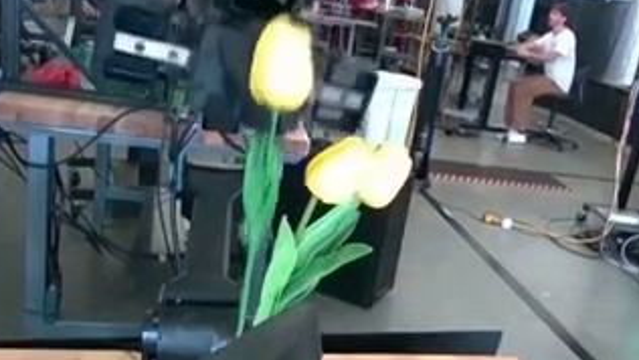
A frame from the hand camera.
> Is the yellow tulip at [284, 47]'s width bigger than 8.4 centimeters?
no
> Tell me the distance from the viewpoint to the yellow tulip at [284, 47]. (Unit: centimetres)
The yellow tulip at [284, 47] lies at roughly 40.9 centimeters from the camera.
